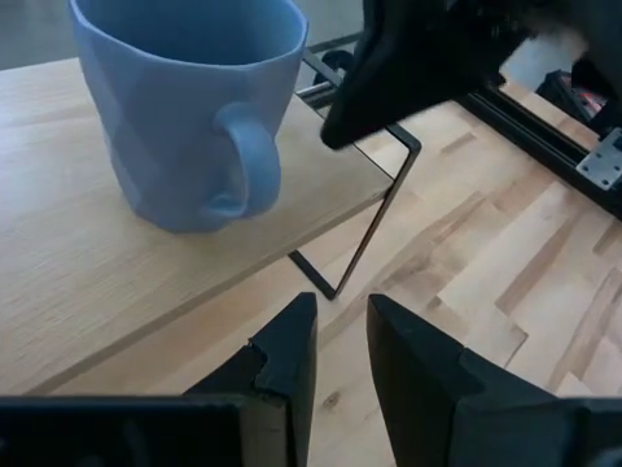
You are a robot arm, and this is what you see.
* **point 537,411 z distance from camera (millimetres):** 41
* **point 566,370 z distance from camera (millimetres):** 395
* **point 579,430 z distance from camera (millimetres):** 36
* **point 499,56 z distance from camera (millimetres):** 164
